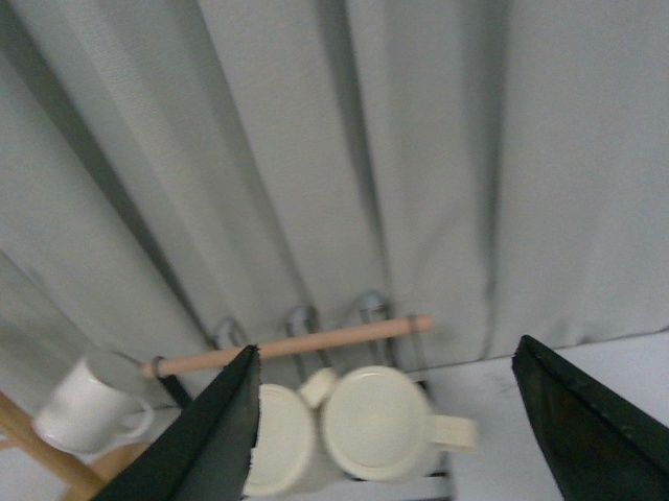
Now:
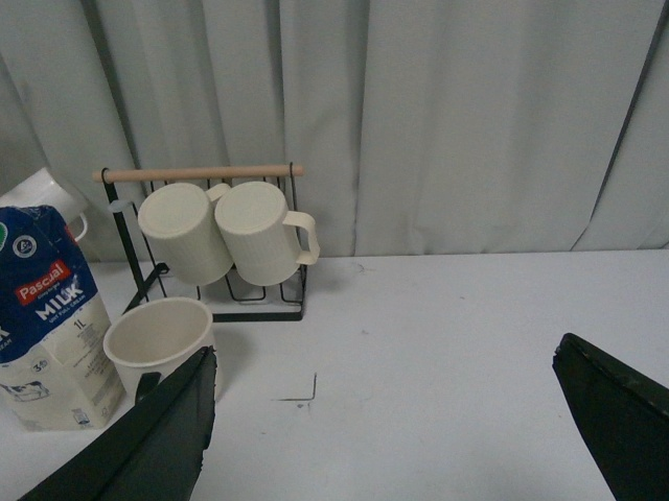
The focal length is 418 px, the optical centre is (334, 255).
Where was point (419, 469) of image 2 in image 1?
out of view
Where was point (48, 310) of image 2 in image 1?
out of view
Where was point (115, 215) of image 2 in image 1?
hidden
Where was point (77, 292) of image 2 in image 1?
out of view
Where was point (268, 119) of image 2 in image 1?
[360, 247]
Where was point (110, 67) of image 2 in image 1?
[130, 216]
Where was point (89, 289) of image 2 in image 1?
out of view
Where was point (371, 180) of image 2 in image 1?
[512, 285]
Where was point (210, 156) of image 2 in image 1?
[285, 297]
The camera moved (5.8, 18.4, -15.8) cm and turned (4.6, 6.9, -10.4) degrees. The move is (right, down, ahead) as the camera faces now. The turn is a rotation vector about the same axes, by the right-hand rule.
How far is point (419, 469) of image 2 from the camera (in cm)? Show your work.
Same point in image 1: out of view, so can't triangulate
Estimated depth ≈ 34.7 cm
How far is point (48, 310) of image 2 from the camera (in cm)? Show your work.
Same point in image 1: out of view, so can't triangulate
Estimated depth ≈ 32.6 cm
